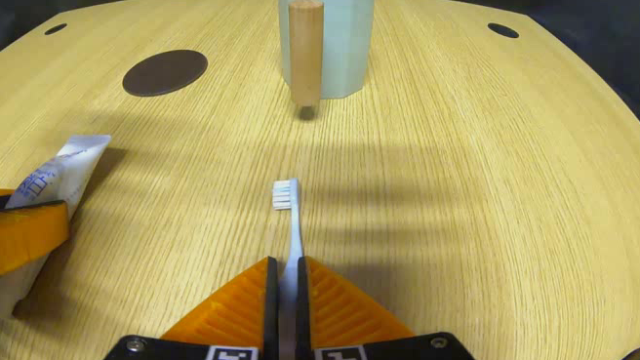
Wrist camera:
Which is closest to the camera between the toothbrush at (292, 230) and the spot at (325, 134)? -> the toothbrush at (292, 230)
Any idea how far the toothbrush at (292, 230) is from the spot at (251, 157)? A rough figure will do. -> 0.07 m
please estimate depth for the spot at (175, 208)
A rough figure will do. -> 0.17 m
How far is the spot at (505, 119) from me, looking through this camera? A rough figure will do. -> 0.24 m
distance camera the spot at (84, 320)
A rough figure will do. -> 0.12 m
